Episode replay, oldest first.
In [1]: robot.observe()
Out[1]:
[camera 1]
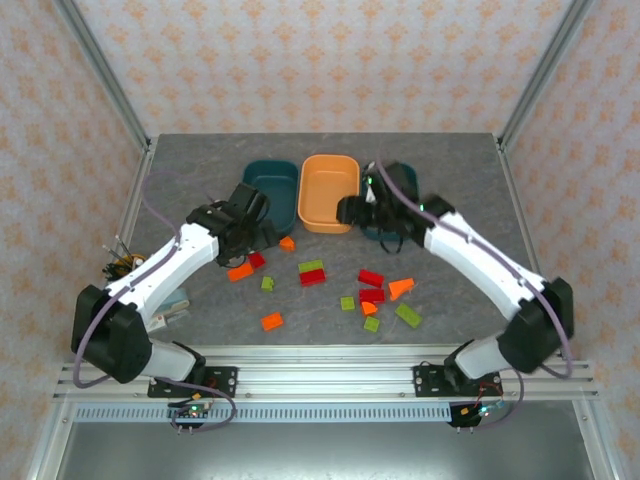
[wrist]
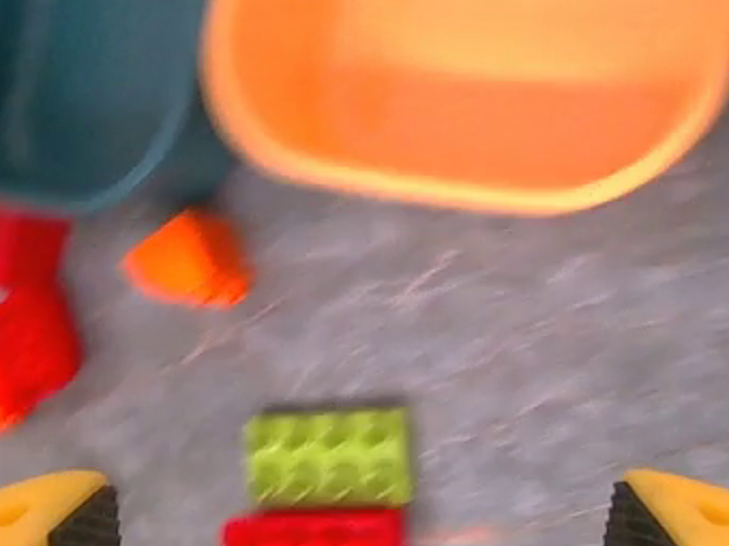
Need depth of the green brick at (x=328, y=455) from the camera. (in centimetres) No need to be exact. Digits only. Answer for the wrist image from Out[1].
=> 30
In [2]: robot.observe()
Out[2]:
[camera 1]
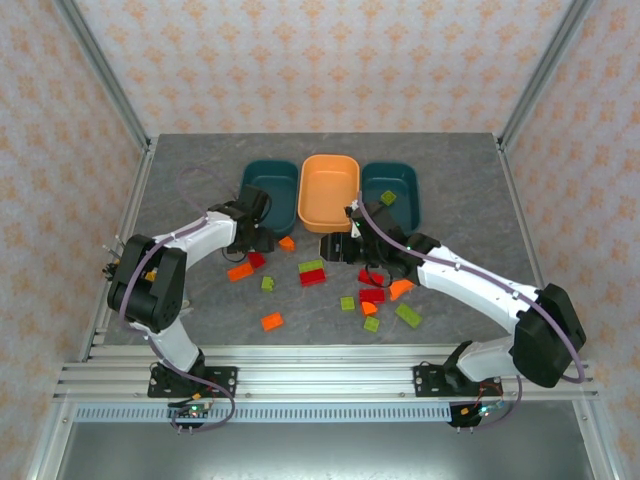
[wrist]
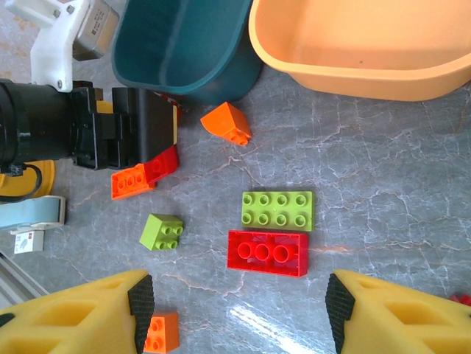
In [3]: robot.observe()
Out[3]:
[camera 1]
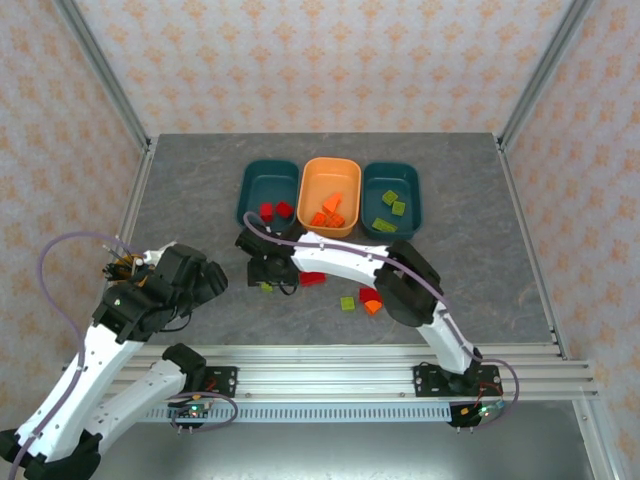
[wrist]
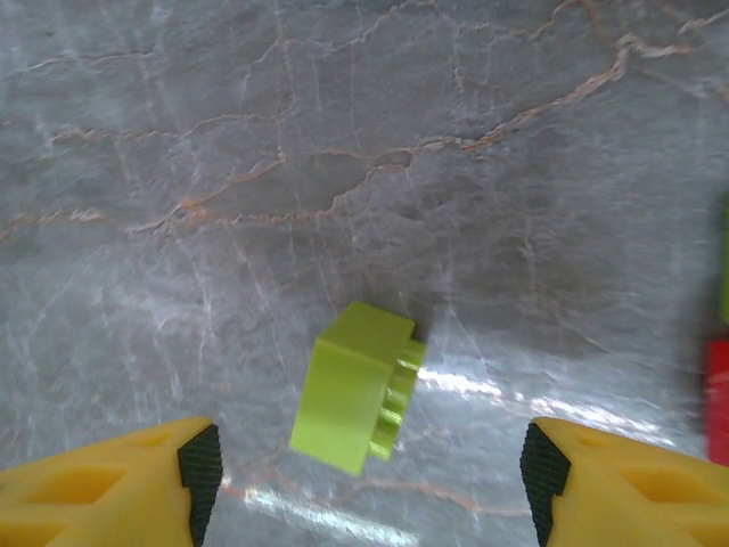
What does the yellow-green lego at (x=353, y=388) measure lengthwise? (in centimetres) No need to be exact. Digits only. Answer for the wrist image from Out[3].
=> 4
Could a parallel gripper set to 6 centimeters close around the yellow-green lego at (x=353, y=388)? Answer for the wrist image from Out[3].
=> Yes.
